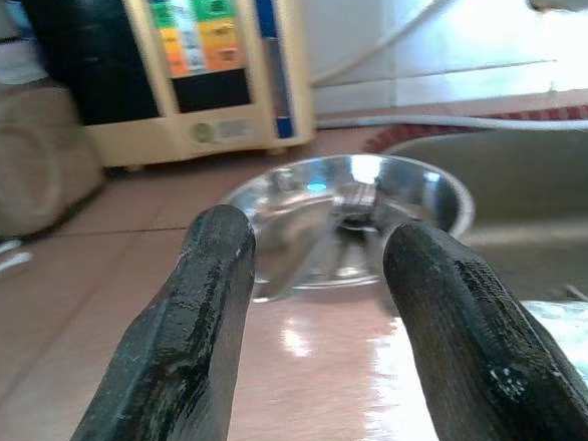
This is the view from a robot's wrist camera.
Q: What's the camera depth reading for the bowl at [294, 198]?
A) 66.0 cm
B) 14.2 cm
C) 30.6 cm
A: C)
Q: In this picture, how far from the camera is the spot at pixel [38, 244]?
A) 33.6 cm
B) 51.7 cm
C) 79.5 cm
A: A)
Q: Distance from camera to the spot at pixel [67, 34] minus distance to the spot at pixel [397, 206]: what is it?
A) 9.0 cm
B) 5.3 cm
C) 15.3 cm
A: B)
Q: Please tell me the depth of the spot at pixel [409, 273] as seen from the camera.
A) 9.0 cm
B) 18.3 cm
A: A)
Q: Does the camera see the spot at pixel [64, 361] at a greater distance than the spot at pixel [89, 311]?
A) No
B) Yes
A: A)
